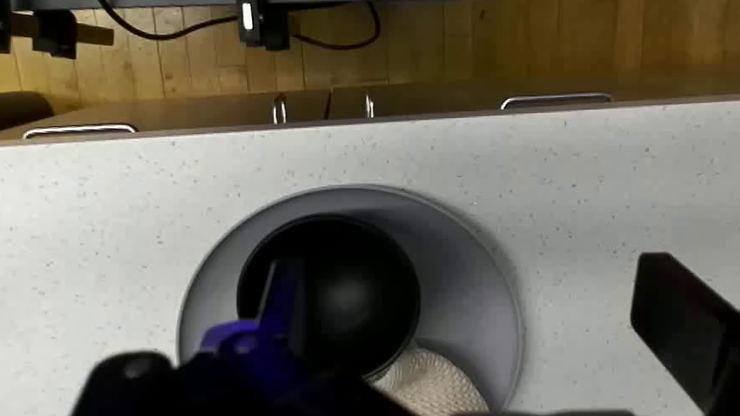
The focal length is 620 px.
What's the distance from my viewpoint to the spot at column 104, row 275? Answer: ~460 millimeters
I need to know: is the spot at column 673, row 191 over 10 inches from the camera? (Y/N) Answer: Y
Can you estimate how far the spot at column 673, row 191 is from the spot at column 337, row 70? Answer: ~886 millimeters
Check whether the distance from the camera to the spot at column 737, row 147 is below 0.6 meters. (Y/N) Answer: Y
